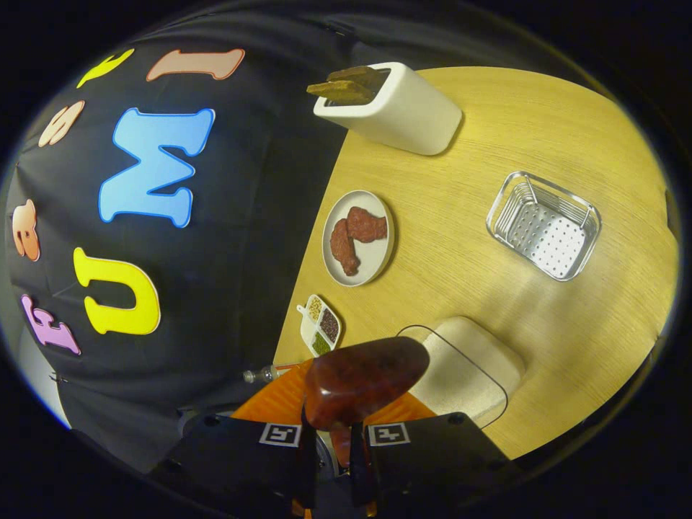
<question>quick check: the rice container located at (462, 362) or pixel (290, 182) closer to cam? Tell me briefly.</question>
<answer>The rice container located at (462, 362).</answer>
